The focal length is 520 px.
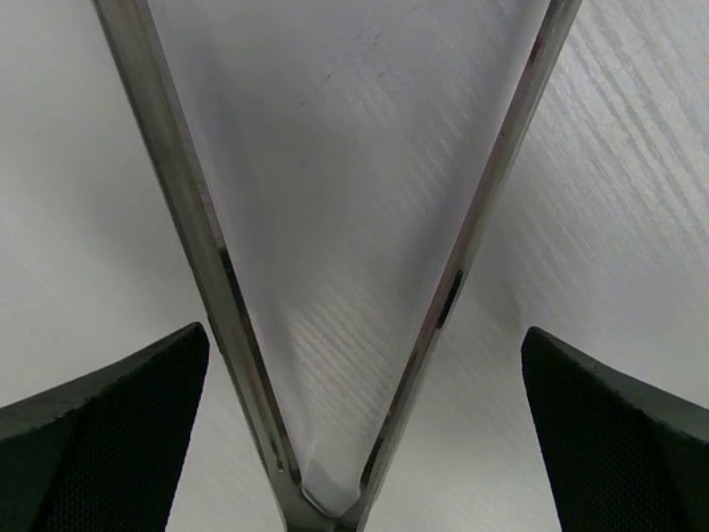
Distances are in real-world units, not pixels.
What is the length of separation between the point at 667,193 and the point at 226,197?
0.120m

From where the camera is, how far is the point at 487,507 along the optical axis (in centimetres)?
17.5

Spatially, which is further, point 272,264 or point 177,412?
point 272,264

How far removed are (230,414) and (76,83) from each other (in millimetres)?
112

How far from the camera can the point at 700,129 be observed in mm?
126

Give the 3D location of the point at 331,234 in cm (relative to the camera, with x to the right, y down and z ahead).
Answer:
(-0.6, -0.9, 15.1)

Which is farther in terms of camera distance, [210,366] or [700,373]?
[210,366]

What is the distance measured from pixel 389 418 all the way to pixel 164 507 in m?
0.074

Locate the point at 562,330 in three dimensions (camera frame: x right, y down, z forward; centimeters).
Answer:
(6.1, 1.9, 14.9)

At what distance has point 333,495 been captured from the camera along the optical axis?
0.184m

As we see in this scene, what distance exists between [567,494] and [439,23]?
0.379 ft

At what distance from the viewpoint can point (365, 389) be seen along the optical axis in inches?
6.56

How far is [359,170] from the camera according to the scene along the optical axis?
143 mm

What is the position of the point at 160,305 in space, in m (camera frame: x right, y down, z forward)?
(-0.062, 0.013, 0.168)

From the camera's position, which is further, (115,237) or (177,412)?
(115,237)

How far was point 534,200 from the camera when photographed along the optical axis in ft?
0.454

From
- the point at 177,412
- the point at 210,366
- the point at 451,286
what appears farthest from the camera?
the point at 210,366

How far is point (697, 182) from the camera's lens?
0.427ft

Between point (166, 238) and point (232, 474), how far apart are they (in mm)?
89

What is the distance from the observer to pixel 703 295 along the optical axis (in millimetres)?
139

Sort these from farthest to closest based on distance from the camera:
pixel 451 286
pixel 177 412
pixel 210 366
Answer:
1. pixel 210 366
2. pixel 451 286
3. pixel 177 412

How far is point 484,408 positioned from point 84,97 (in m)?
0.149

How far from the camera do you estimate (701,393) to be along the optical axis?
14.9 centimetres
